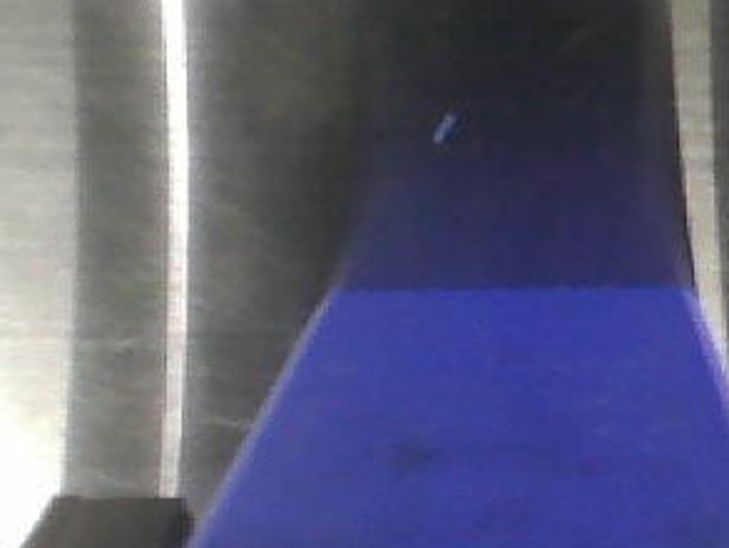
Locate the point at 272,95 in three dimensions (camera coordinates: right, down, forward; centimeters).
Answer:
(-1.0, -2.0, 13.9)

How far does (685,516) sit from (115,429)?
0.271 feet

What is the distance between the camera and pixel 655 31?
0.131 meters

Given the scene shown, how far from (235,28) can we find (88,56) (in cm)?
1.6

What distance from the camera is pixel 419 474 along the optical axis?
0.099m

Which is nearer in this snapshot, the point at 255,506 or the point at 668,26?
the point at 255,506

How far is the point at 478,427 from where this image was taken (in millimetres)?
106

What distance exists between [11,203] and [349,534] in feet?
0.241

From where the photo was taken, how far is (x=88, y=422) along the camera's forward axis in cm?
15.3

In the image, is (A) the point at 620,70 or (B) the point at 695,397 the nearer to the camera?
(B) the point at 695,397

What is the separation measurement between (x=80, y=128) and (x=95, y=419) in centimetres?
3.5

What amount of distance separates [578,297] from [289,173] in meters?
0.036

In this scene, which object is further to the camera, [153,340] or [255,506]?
[153,340]

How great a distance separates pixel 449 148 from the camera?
0.454 feet

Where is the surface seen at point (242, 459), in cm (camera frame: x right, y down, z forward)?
(-1.0, 1.5, 10.3)

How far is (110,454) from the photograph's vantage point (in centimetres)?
15.4

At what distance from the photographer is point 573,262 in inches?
5.51

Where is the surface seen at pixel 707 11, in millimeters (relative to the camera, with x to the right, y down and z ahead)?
(37, -29, 130)

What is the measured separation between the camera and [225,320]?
0.147 meters

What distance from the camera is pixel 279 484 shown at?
0.098m
